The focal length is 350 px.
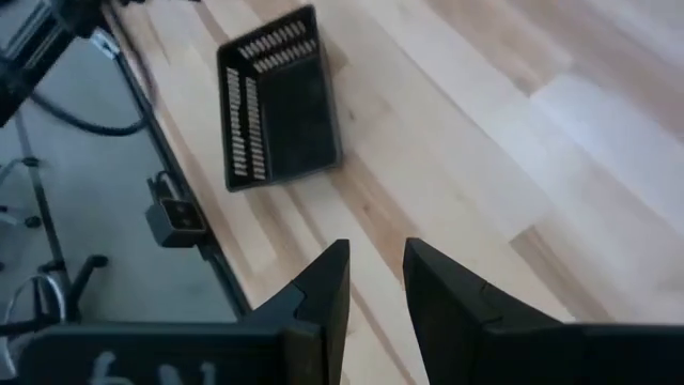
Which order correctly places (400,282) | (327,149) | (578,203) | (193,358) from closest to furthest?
1. (193,358)
2. (578,203)
3. (400,282)
4. (327,149)

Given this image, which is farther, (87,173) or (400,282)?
(87,173)

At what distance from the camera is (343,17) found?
1.200 feet

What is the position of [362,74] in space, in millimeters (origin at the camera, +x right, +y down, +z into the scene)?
(18, -122, 346)

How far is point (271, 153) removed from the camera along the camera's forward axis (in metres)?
0.374

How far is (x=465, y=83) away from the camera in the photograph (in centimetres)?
30.5

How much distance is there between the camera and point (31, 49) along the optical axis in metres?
0.571

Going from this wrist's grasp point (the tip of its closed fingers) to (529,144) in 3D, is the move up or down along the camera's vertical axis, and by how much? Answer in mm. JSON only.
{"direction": "up", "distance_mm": 60}

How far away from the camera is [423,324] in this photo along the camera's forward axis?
86mm

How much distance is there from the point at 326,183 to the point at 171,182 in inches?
8.14

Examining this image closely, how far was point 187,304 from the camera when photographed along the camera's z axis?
1.439 m

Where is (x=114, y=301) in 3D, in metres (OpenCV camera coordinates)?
(-1.086, 0.496, 1.623)

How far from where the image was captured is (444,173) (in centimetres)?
30.0

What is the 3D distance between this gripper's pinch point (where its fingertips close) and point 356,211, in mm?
217

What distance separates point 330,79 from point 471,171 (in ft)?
0.557

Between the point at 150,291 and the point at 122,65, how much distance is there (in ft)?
4.332

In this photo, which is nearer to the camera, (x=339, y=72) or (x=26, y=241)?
(x=339, y=72)

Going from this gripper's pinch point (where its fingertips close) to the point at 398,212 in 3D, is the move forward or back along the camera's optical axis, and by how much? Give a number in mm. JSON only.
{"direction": "forward", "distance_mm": 201}

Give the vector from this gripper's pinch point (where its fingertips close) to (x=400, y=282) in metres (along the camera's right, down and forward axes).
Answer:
(0.038, 0.056, 0.190)

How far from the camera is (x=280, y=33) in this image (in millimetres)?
348

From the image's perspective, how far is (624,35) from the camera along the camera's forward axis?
0.263 metres

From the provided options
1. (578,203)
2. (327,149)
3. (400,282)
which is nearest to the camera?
(578,203)

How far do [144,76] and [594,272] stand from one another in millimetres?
561

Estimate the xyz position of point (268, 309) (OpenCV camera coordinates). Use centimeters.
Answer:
(-1.4, 2.1, 6.4)

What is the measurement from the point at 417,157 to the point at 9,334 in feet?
6.758

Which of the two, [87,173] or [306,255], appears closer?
[306,255]

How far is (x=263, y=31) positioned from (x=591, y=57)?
0.291 m
